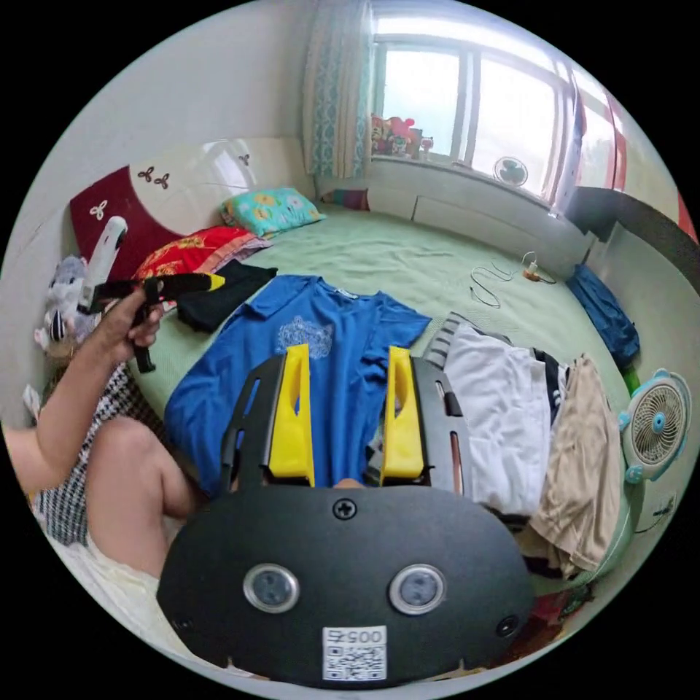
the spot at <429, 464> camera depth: 6.0 centimetres
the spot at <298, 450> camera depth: 6.5 centimetres
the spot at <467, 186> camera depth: 86.7 centimetres
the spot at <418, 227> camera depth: 104.7 centimetres
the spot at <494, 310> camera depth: 50.6 centimetres
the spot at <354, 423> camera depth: 29.2 centimetres
